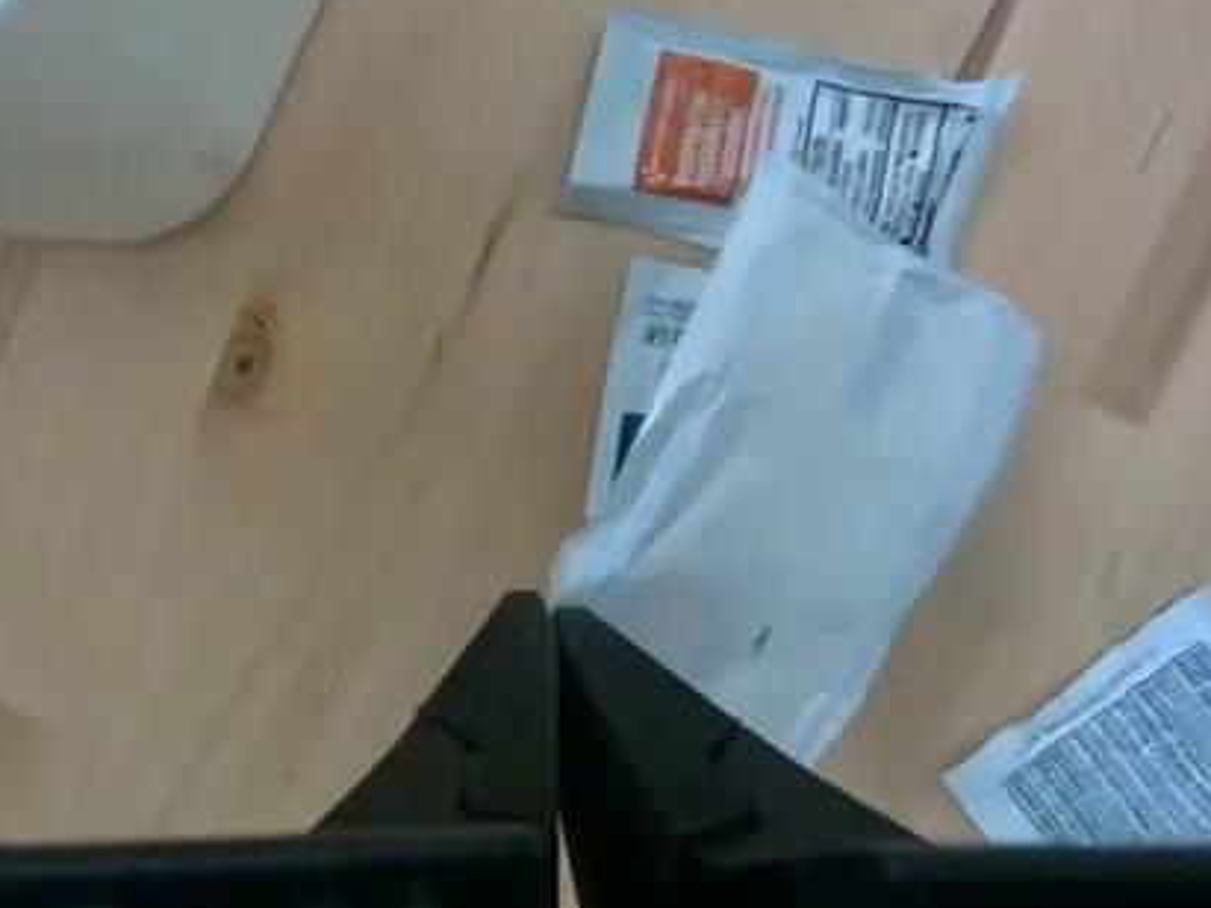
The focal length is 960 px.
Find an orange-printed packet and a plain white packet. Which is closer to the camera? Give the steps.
Orange-printed packet: at (711, 98), depth ≈ 14.1 cm
Plain white packet: at (755, 552), depth ≈ 12.0 cm
Compare the depths: 12.0 < 14.1
Closer to the camera: plain white packet
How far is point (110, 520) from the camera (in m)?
0.15
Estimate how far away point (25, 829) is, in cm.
16.2
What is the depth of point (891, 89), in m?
0.14
